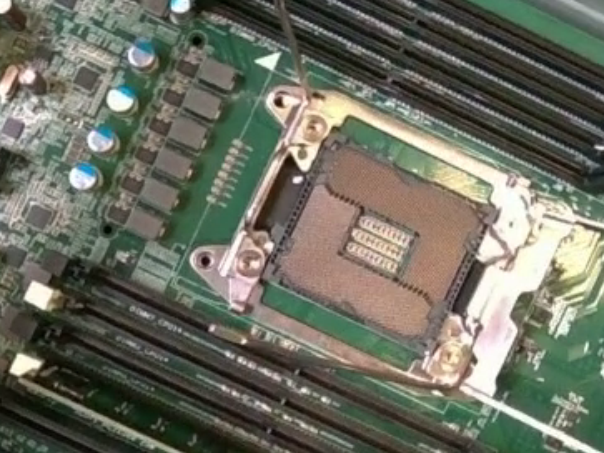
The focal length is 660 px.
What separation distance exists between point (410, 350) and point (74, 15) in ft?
0.496

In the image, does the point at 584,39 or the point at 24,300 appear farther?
the point at 584,39

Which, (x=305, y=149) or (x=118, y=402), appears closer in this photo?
(x=118, y=402)

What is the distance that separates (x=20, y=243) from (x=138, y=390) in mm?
60

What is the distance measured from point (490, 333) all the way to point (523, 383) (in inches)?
0.99

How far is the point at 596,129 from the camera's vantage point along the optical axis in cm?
22.2

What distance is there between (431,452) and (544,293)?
63 millimetres

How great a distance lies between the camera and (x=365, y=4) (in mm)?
211

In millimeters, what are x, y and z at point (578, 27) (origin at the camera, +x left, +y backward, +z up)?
(-87, -223, 63)

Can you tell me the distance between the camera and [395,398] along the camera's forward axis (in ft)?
0.698

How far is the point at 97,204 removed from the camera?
0.664 feet

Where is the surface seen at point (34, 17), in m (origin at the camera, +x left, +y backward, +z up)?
(0.085, -0.202, 0.067)

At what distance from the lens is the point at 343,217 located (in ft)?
0.690

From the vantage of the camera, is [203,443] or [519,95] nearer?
[203,443]

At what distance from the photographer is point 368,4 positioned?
0.694 ft

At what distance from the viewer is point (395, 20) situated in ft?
0.693

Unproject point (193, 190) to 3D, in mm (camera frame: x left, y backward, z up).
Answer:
(34, -206, 11)

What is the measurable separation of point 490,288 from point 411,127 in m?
0.057

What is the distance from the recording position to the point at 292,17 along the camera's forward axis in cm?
21.2

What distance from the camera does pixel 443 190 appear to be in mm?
215

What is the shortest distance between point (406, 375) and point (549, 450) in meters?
0.053
